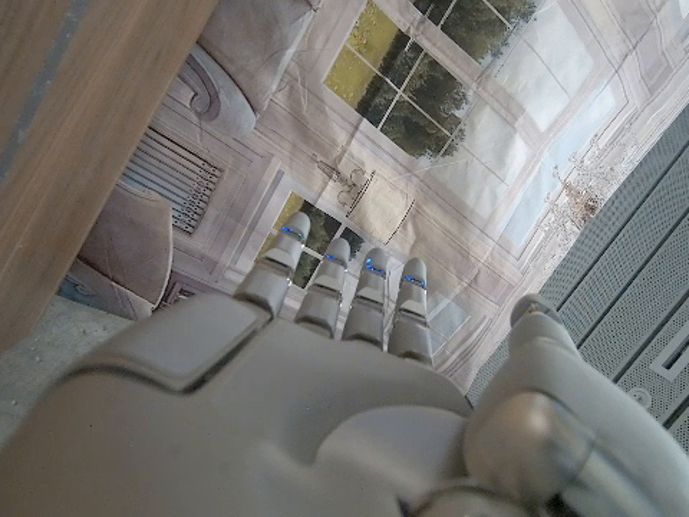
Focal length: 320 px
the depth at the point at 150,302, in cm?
67.4 centimeters.
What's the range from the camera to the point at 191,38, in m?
0.545 meters.
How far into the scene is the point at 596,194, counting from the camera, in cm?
72.6 centimeters.
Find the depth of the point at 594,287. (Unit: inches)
53.1 inches.
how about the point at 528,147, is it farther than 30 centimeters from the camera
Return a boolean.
True
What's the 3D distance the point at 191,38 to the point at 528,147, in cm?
62.9 centimeters.
